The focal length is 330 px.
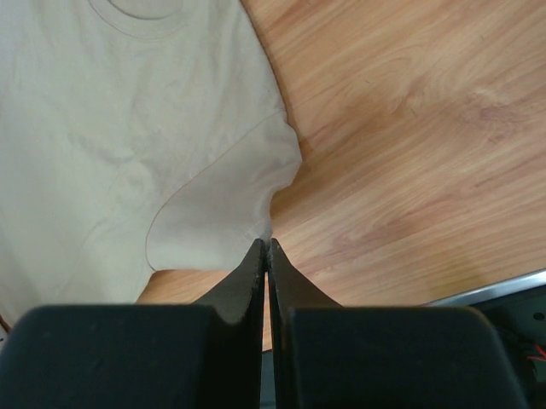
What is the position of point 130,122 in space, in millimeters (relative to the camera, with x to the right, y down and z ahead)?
(-146, -86, 348)

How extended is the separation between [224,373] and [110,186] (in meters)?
0.39

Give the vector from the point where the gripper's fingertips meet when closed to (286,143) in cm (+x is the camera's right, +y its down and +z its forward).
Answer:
(1.5, -7.1, 13.2)

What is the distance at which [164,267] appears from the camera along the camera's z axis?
362 millimetres

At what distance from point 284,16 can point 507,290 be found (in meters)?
0.27

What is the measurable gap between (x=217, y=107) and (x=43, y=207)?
0.31m

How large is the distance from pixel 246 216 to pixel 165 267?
121mm

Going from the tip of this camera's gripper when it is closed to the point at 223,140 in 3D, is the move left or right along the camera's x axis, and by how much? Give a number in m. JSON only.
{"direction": "left", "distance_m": 0.041}

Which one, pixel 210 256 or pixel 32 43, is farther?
pixel 32 43

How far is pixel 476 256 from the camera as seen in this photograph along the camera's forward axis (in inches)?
9.67

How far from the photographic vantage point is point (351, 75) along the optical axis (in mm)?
250

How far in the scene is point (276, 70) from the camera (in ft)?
0.89

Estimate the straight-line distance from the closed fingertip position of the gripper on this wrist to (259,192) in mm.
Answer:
158

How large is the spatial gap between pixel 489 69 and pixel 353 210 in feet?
0.44

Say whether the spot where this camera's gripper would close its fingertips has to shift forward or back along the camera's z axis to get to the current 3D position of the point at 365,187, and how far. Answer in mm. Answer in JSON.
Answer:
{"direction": "forward", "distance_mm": 117}

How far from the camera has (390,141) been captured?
0.25m

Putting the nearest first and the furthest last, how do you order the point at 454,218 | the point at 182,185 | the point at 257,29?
the point at 454,218
the point at 257,29
the point at 182,185

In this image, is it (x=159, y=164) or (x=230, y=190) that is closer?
(x=230, y=190)

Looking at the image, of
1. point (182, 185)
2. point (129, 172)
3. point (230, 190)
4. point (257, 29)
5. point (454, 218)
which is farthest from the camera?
point (129, 172)

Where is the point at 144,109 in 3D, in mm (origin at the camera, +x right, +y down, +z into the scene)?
(-128, -96, 337)

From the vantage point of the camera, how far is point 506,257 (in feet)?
0.78

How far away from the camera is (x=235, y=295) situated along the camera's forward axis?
3.34 inches

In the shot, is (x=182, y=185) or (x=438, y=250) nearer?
(x=438, y=250)

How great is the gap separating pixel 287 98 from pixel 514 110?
16.0cm

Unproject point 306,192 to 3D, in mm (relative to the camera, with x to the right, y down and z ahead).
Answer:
(33, -9, 288)

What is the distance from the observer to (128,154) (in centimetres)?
36.1

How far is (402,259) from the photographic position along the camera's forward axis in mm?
269
